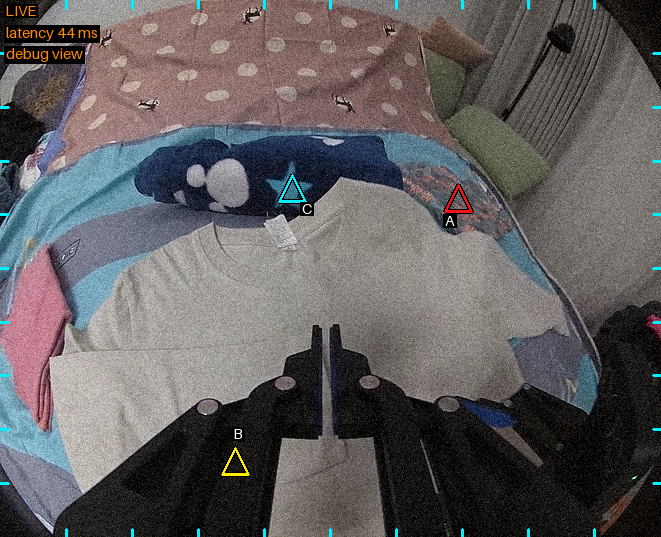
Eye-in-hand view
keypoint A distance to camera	42.9 centimetres
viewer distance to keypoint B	4.4 centimetres
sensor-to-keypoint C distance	28.3 centimetres
